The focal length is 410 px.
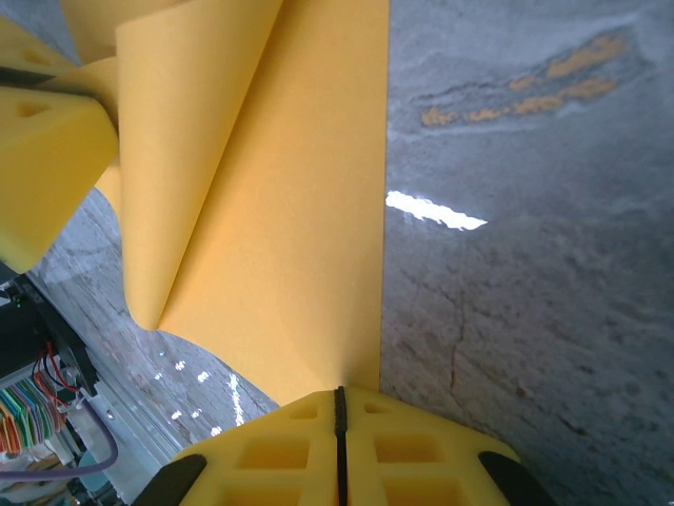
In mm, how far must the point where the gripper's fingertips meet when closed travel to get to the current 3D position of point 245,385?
52

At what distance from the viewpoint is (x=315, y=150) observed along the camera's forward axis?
2.73 inches

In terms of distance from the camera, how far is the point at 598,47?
0.128ft

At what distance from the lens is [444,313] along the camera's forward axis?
0.07m

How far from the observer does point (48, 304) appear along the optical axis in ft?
1.24

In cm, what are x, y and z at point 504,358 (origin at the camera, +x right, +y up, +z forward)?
(2.5, -1.6, 6.1)

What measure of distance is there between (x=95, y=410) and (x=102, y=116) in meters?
0.46

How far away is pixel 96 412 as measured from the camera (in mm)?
442

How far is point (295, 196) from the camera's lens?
3.06 inches

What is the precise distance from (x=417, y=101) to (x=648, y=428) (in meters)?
0.05

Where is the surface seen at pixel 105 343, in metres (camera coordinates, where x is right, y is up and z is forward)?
(-0.153, -0.059, 0.269)

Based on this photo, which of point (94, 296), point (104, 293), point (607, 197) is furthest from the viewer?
point (94, 296)

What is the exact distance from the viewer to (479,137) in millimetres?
50

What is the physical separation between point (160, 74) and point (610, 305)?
0.07 meters

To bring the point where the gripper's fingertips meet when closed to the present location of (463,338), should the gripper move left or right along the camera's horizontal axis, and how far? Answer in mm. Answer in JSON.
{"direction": "right", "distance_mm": 19}

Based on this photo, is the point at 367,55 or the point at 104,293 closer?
the point at 367,55

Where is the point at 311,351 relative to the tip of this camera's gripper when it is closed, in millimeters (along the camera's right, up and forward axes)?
(-7, 12, 4)

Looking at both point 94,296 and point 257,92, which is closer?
point 257,92

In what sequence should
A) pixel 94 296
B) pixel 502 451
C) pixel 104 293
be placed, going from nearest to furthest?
pixel 502 451, pixel 104 293, pixel 94 296

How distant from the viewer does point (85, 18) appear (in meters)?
0.10

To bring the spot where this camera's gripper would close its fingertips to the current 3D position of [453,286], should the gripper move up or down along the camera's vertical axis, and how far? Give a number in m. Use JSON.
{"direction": "up", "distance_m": 0.030}

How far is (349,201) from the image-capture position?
6.9cm

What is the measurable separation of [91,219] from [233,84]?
5.58 inches

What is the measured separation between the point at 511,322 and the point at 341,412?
37 millimetres

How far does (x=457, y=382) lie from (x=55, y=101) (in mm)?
100

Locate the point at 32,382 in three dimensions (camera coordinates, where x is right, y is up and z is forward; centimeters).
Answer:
(-53.5, -22.4, 71.0)
